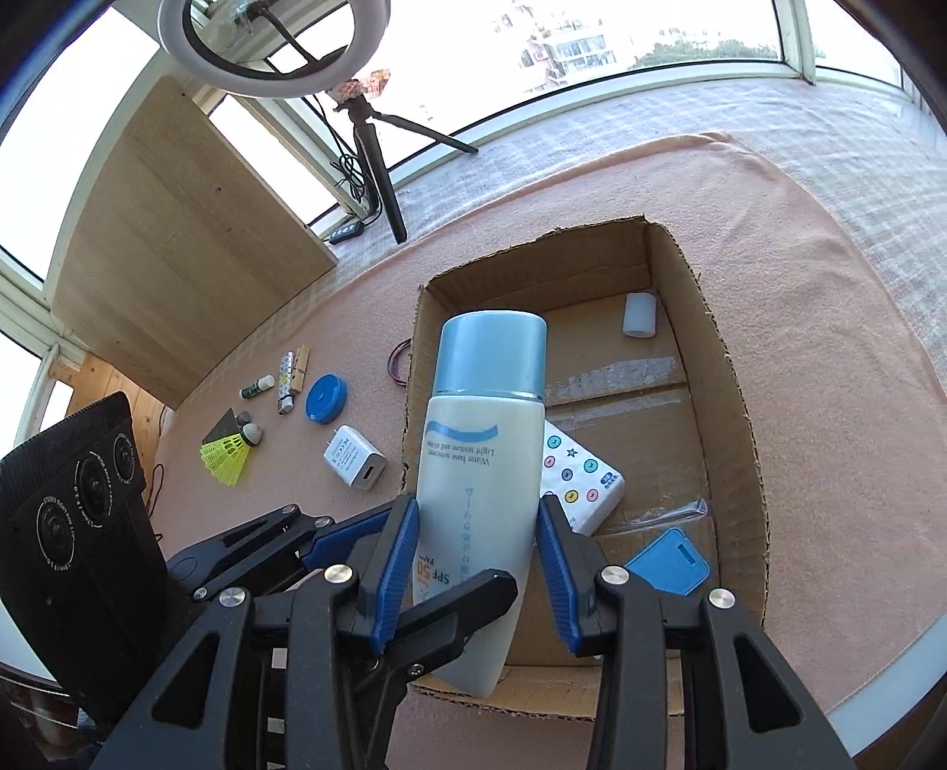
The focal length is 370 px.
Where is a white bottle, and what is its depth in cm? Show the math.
Position in the image: (481, 445)
Endpoints: (416, 496), (537, 508)
Size in pixels = sqrt((537 - 416)**2 + (508 - 496)**2) = 122 px
Real size ~ 4.1 cm
Depth = focal length * real size / size in pixels = 370 * 4.1 / 122 = 12.4 cm
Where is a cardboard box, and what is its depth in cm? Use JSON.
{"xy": [659, 407], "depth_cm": 20.3}
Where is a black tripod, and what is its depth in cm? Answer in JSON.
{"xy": [373, 167], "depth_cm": 34.2}
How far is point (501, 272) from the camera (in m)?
0.24
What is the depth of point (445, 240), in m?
0.36
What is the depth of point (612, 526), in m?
0.19
